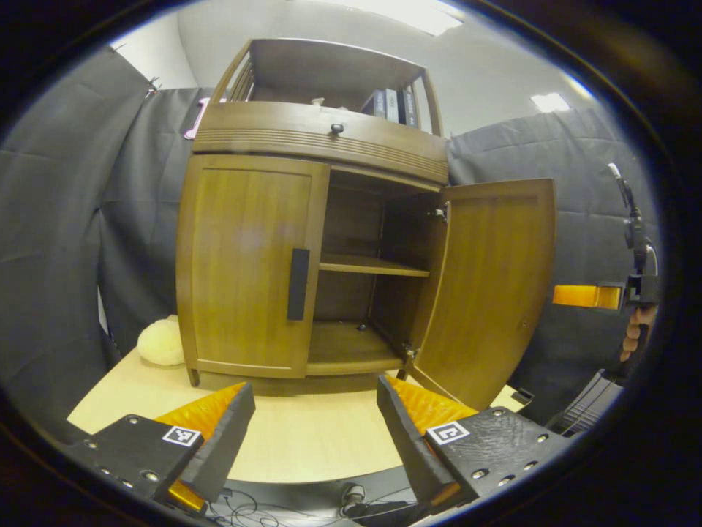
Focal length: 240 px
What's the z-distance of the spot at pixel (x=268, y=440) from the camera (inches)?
13.6in or so.
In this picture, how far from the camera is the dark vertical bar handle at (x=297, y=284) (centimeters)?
Depth: 43.4cm.
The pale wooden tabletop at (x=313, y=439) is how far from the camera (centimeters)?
38.3cm or so.
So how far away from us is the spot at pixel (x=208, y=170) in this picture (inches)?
The depth is 14.0in.
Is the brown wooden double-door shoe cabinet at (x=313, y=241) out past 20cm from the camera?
yes
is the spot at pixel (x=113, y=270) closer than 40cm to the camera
no
